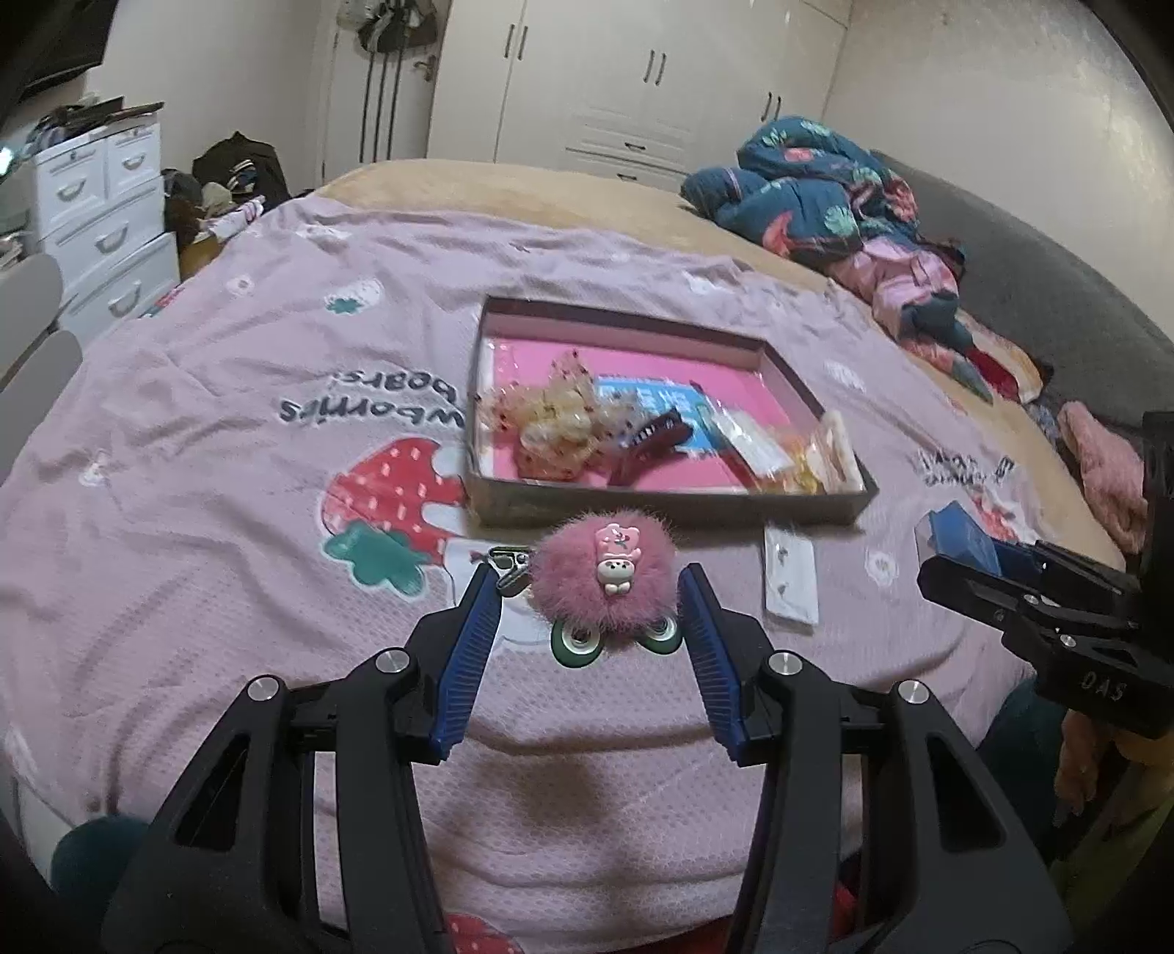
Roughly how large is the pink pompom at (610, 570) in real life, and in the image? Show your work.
Real span ≈ 3.6 cm
Endpoints: (531, 572), (674, 570)
Apparent span = √((674 - 531)² + (572 - 570)²) = 143 px
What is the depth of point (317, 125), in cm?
201.8
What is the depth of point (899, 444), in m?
0.427
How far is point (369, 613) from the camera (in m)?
0.187
